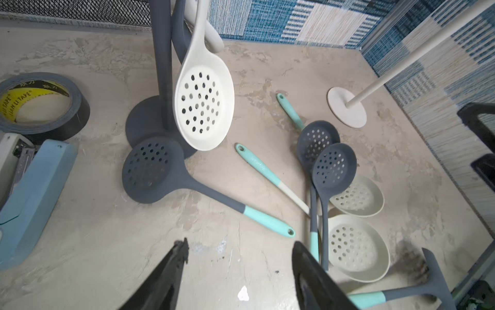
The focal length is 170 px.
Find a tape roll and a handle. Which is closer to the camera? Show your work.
Tape roll: pixel (52, 81), depth ≈ 27.3 cm
Handle: pixel (246, 154), depth ≈ 34.5 cm
Depths: 27.3 < 34.5
Closer: tape roll
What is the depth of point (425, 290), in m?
0.300
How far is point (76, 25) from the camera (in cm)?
36.4
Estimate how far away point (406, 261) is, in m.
0.368
